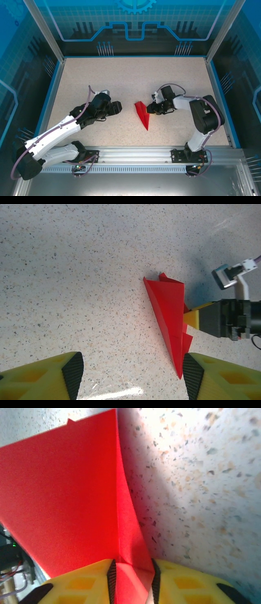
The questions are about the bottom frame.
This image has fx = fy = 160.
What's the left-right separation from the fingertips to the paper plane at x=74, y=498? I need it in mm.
About 36 millimetres left, I think.
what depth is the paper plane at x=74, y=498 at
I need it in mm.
96 millimetres.
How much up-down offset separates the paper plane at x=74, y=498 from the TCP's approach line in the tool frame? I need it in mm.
That's 35 millimetres up, gripper frame.
